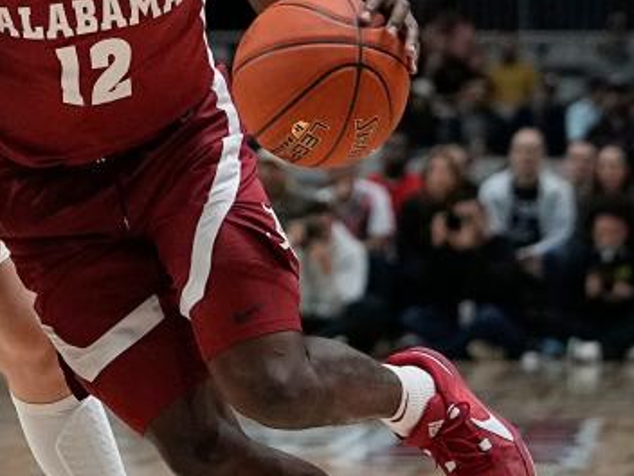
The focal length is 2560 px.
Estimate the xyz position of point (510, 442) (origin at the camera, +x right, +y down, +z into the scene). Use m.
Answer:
(0.33, 0.35, 4.47)

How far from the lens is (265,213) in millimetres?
4489

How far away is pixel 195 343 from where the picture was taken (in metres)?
4.46

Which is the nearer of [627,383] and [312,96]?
[312,96]

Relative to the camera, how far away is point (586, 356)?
49.7 feet

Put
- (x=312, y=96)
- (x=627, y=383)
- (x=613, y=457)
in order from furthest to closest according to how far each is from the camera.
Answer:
(x=627, y=383), (x=613, y=457), (x=312, y=96)

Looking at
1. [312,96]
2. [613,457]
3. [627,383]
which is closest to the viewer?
[312,96]

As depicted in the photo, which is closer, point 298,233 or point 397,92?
point 397,92

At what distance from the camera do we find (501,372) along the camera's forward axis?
13994mm

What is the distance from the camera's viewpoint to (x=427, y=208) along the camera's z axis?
594 inches

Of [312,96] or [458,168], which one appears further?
[458,168]

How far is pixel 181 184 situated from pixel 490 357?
1104 centimetres

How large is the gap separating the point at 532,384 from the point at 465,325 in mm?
2234

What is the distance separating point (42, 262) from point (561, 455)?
466cm

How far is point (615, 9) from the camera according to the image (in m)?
20.5

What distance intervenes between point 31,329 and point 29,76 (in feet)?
2.00

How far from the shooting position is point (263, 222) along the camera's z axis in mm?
4442

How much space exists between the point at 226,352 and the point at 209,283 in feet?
0.40

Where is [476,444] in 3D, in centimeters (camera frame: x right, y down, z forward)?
(27, 35, 441)

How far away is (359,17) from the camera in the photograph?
421 cm

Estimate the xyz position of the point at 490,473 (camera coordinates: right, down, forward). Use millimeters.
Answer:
(295, 401, 4417)

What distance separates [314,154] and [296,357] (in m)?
0.34

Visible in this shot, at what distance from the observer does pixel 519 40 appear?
66.0ft
